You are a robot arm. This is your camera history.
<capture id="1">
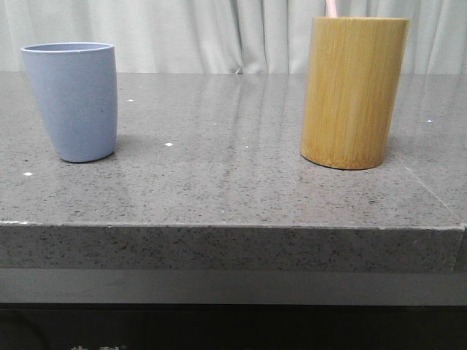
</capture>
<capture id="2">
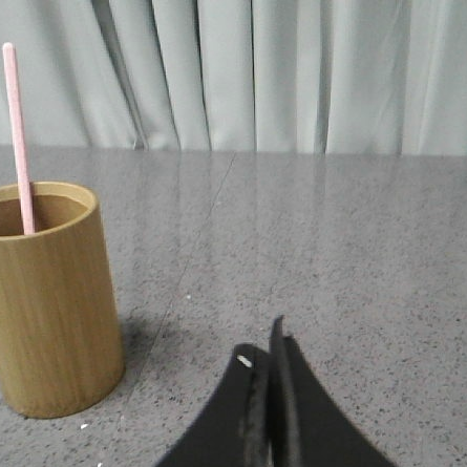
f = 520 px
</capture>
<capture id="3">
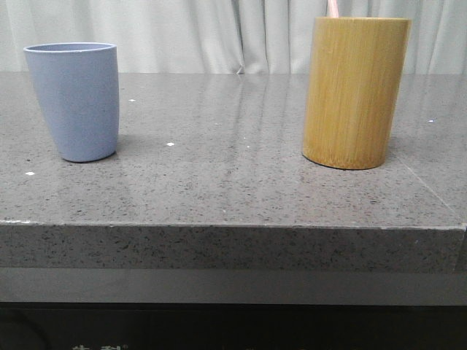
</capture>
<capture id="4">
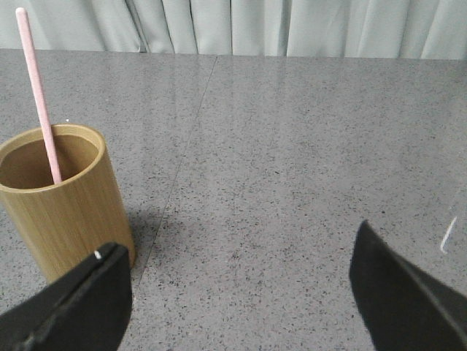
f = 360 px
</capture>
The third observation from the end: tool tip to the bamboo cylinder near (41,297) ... 8.3 inches
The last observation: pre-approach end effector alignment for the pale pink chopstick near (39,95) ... left by 6.0 inches and up by 1.0 inches
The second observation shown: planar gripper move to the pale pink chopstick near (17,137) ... left by 6.2 inches and up by 0.6 inches
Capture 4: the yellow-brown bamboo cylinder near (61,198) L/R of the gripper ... left
